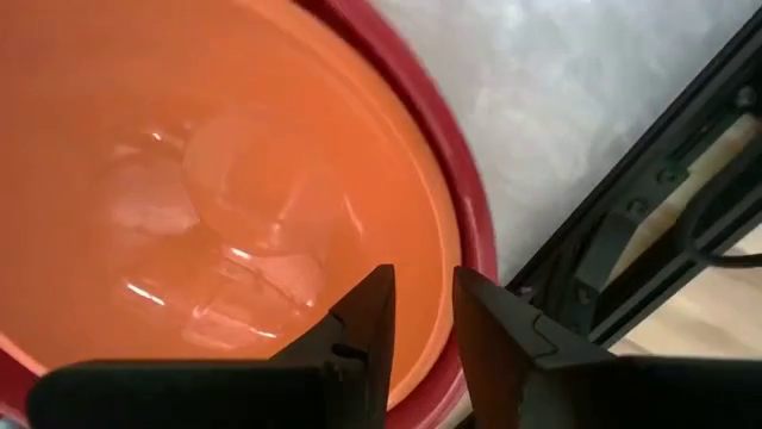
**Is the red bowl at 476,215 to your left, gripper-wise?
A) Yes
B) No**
B) No

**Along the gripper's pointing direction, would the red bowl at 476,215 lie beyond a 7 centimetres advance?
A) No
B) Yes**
A) No

